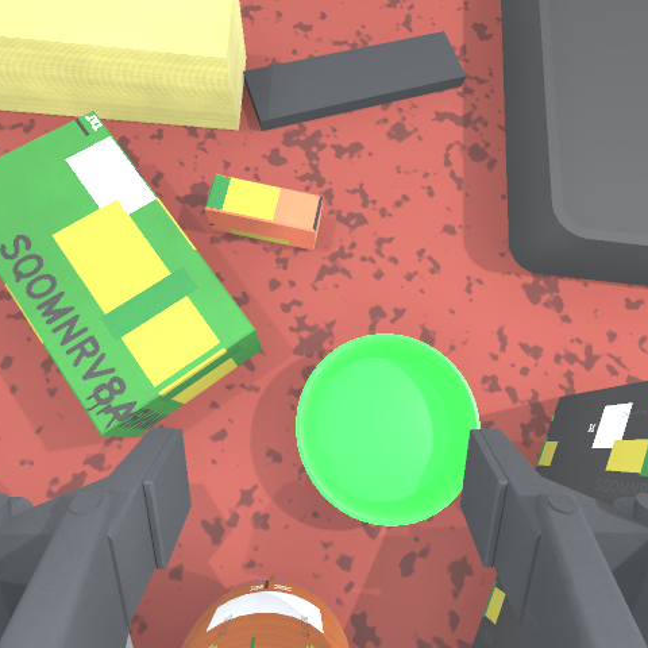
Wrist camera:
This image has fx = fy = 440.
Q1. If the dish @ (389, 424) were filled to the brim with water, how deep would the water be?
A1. Around 1.9 cm

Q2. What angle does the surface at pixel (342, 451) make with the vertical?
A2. Around 90°

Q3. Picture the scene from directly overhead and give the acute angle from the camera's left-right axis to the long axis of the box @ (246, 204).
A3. Around 11°

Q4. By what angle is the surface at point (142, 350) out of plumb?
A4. Around 90°

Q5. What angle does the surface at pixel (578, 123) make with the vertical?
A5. Around 90°

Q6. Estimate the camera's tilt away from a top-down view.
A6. Around 16°

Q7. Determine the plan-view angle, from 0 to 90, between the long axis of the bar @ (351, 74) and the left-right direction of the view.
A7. Around 19°

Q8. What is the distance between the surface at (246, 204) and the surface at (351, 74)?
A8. Around 10.3 cm

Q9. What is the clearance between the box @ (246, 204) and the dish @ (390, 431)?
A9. Around 5.3 cm

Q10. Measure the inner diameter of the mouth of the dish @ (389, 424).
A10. Around 7.1 cm

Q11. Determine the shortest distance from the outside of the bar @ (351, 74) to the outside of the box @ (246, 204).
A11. Around 4.3 cm

